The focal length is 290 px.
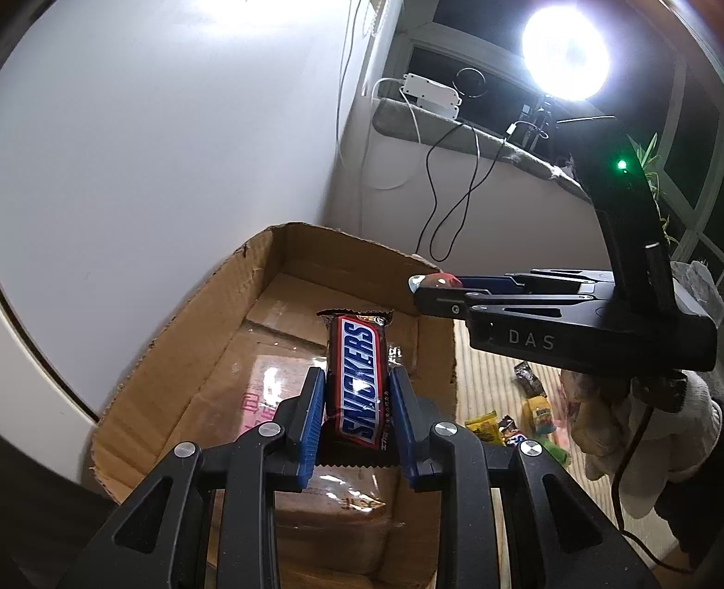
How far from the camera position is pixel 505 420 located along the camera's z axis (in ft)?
0.69

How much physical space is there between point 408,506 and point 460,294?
12.8 cm

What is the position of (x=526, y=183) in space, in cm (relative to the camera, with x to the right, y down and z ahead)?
(36.6, -25.0, 52.6)

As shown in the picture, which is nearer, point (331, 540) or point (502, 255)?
point (331, 540)

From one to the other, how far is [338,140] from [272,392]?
0.50 m

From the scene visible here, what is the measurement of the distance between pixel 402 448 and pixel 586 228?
0.76 metres

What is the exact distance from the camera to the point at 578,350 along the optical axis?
0.259ft

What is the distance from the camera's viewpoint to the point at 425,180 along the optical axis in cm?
57.5

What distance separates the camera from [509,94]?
127.4cm

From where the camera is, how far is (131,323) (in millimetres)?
120

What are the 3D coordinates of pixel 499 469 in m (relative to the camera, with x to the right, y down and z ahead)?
(0.039, 0.049, 0.063)

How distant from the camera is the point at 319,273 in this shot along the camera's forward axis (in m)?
0.29

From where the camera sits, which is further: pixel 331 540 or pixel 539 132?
pixel 539 132

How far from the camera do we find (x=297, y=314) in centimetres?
24.9

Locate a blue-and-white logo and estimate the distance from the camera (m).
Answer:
(358,388), 0.110 m

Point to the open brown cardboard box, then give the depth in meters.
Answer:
[178,365], 0.148 meters

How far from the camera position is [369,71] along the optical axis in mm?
467

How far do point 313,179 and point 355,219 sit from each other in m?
0.23

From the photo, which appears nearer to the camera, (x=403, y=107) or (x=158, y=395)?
(x=158, y=395)
